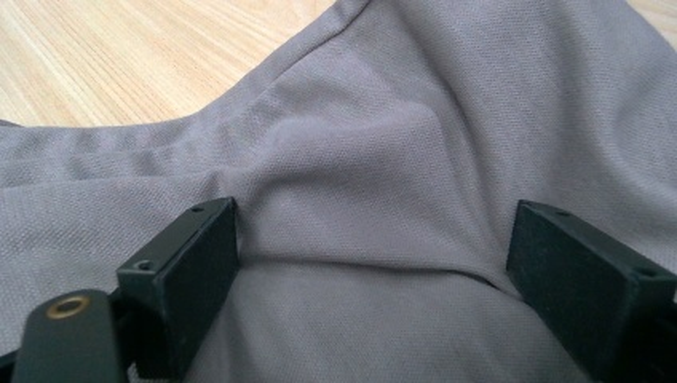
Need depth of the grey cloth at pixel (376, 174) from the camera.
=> about 106mm
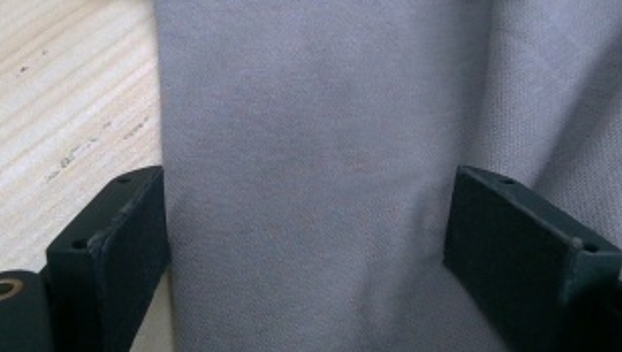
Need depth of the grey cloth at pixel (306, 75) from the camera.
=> about 108mm
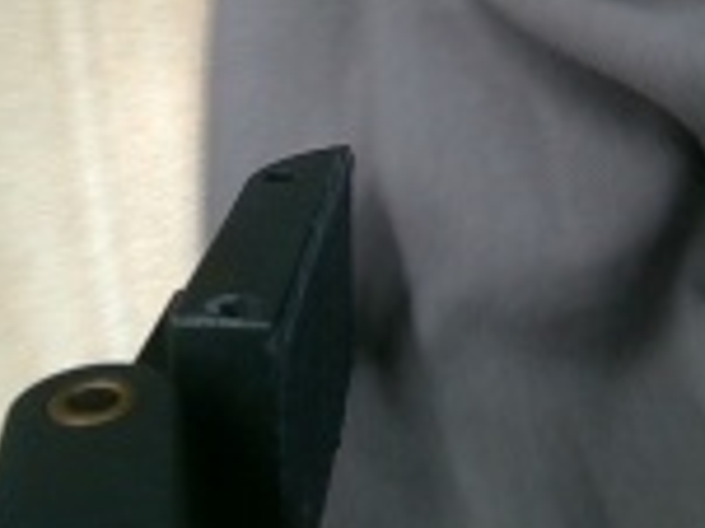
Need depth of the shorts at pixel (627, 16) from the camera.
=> about 90mm
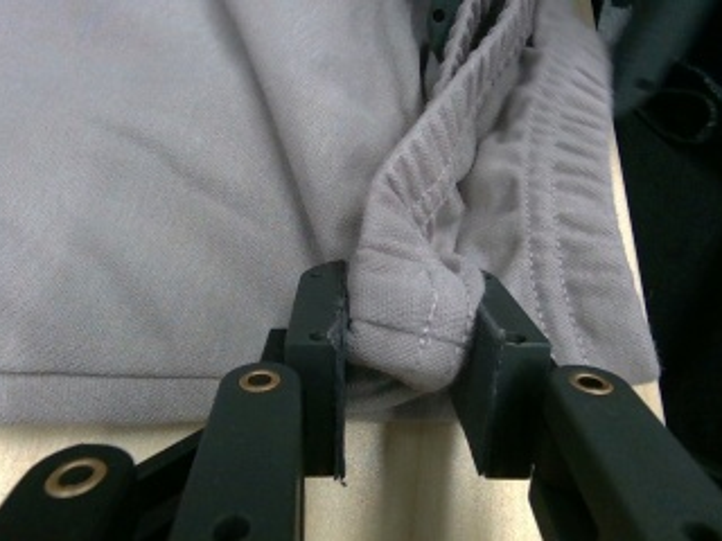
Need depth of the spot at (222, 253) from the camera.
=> about 103mm
